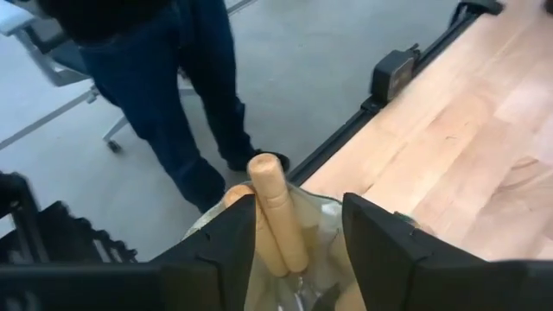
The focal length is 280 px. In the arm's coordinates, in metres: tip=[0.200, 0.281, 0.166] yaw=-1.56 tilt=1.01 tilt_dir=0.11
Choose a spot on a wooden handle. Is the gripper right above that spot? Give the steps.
Wooden handle: pixel (278, 217)
Spot straight below the gripper: (307, 245)
Offset right in the picture ≈ -0.013 m
Offset up in the picture ≈ 0.011 m
Picture right, in the arm's axes = (cos(yaw), sin(yaw)) = (cos(-1.56), sin(-1.56)) = (0.011, -1.000)
Picture up, in the arm's axes = (-sin(yaw), cos(yaw)) = (1.000, 0.011)
Move = offset right × picture right + offset up × picture up = -0.013 × (0.011, -1.000) + 0.011 × (1.000, 0.011) = (0.011, 0.013) m
Goal = tip + move = (0.200, 0.281) + (0.011, 0.013) = (0.211, 0.294) m
Length of the move = √(0.011² + 0.013²) = 0.017 m
Lined up (within 0.02 m)? 0.017 < 0.02, so yes
